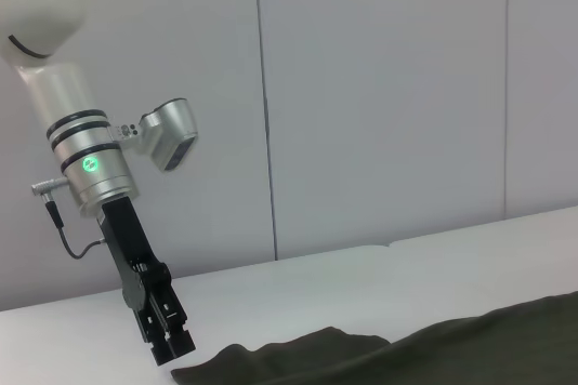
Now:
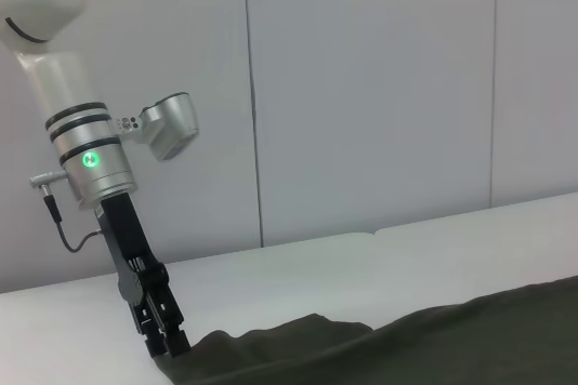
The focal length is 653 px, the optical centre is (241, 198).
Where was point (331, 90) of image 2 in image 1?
[343, 103]
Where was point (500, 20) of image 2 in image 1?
[512, 31]
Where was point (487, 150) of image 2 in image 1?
[501, 161]
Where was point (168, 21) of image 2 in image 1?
[181, 36]
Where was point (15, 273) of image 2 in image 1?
[31, 287]
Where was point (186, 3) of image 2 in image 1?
[199, 19]
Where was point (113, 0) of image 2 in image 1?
[126, 17]
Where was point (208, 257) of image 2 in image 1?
[222, 271]
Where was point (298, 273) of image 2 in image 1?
[312, 285]
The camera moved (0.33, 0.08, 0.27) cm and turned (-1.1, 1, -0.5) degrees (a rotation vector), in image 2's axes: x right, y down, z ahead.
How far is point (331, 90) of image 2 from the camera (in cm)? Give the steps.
In image 1: (343, 103)
Lens distortion: small
Corrected for the turn = (343, 103) rotated by (1.1, -1, 0.5) degrees = (333, 91)
Disparity in x = 333 - 331 = 2 px, too small to triangulate
Estimated depth ≈ 93.0 cm
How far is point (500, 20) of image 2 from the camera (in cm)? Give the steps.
In image 1: (512, 31)
Lens distortion: small
Corrected for the turn = (512, 31) rotated by (1.1, -1, 0.5) degrees = (502, 21)
Disparity in x = 502 - 500 = 2 px, too small to triangulate
Estimated depth ≈ 98.4 cm
